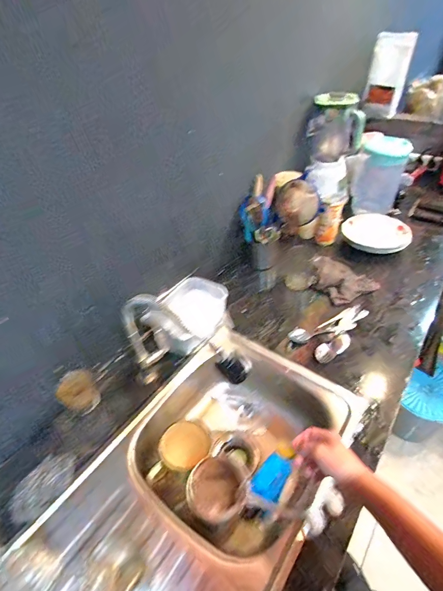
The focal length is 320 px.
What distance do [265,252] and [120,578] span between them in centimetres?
87.3

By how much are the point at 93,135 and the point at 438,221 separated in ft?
4.150

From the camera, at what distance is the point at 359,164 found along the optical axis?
1.188m

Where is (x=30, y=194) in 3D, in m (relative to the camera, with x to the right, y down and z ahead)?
(-0.457, -0.241, 0.770)

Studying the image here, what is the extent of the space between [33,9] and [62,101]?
179mm

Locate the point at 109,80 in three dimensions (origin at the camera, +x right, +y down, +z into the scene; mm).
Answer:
(-290, -556, 830)

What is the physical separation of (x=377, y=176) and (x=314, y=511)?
1.102 m

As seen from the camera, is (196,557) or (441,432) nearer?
(196,557)

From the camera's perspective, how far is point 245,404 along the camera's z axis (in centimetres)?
85.1

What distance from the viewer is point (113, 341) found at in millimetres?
819

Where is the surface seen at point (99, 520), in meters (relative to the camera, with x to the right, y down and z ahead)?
(-0.213, 0.391, 0.558)

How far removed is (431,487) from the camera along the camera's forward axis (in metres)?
1.323

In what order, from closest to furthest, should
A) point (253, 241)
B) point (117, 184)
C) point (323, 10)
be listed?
1. point (117, 184)
2. point (253, 241)
3. point (323, 10)

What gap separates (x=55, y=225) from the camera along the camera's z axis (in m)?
0.801

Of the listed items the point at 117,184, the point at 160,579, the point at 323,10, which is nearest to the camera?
the point at 160,579

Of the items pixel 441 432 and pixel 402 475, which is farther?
pixel 441 432

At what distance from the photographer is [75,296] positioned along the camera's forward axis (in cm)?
80.1

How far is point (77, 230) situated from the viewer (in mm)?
831

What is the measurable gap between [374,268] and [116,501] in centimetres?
97.5

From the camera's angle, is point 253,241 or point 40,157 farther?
point 253,241

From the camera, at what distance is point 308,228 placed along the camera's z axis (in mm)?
1134

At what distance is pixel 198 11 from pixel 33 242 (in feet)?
2.386

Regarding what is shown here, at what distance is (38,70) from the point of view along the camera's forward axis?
74.8 cm
